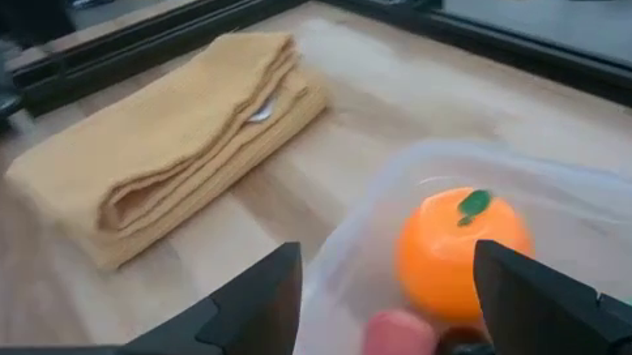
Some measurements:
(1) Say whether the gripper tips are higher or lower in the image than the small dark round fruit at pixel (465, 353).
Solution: higher
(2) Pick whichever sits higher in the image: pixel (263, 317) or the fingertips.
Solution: the fingertips
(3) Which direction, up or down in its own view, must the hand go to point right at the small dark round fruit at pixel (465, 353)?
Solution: down
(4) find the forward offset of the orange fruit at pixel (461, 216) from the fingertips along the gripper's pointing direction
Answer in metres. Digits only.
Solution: 0.051
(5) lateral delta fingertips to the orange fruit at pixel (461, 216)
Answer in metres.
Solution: right: 0.032
